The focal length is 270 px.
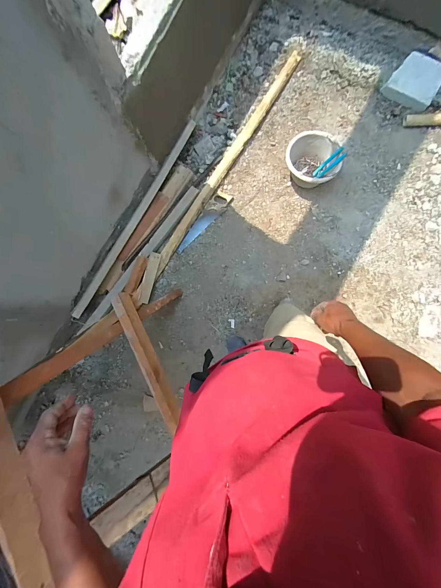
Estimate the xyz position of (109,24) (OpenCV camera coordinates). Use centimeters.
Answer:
(-68.8, -167.0, 164.8)

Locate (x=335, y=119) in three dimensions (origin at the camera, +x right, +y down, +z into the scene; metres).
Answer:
(0.637, -0.972, 1.480)

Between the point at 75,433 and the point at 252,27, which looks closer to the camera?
the point at 75,433

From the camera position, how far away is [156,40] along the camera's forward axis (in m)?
0.97

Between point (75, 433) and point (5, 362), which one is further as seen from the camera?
point (5, 362)

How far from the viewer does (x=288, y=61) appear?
5.039ft

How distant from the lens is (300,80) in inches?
59.56

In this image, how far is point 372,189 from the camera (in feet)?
4.62

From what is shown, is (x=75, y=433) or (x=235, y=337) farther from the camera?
(x=235, y=337)

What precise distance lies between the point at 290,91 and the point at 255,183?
57.5 centimetres

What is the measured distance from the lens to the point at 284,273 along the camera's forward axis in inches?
53.90

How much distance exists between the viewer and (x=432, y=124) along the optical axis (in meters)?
1.42

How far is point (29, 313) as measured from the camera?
3.405 feet

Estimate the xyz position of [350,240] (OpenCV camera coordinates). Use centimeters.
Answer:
(68.1, -27.8, 139.3)

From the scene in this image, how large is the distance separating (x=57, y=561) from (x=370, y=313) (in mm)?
1435

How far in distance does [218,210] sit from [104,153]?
63.1cm

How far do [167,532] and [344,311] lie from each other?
0.53 metres

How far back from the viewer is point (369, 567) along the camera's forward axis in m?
0.13

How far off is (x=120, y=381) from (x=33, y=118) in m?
1.18

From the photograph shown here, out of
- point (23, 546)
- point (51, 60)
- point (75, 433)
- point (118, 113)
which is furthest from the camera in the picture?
point (118, 113)

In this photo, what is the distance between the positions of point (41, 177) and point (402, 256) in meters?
1.59

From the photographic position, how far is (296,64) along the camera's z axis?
152.7 cm

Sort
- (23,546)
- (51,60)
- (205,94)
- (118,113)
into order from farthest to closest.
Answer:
(205,94), (118,113), (51,60), (23,546)
